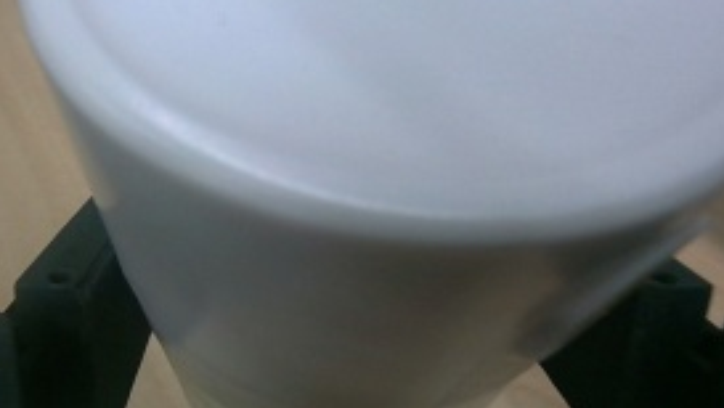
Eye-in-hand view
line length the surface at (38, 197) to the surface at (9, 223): 1.3 cm
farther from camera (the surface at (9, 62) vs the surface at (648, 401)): The surface at (9, 62)
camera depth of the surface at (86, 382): 7.4 cm
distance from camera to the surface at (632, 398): 8.5 cm
